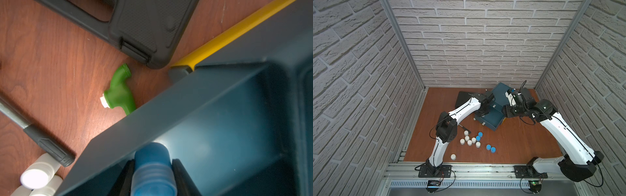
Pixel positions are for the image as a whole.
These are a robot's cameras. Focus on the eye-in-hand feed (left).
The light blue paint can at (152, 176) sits 3.1 centimetres from the gripper's fingertips.
